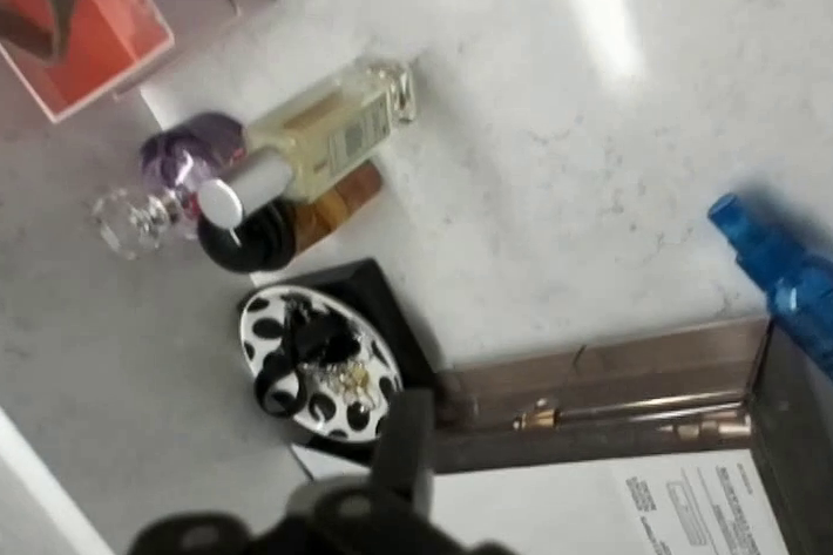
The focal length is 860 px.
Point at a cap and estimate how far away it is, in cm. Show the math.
Pixel: (265, 175)
Edges: (204, 215), (285, 158)
Apparent span = √((285 - 204)² + (215 - 158)²) = 99 px
True span ≈ 3.5 cm
Distance from the camera = focal length × true span / apparent span = 860 × 3.5 / 99 = 30.4 cm
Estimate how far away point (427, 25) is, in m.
0.357
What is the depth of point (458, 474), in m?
0.399
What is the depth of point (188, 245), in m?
0.438
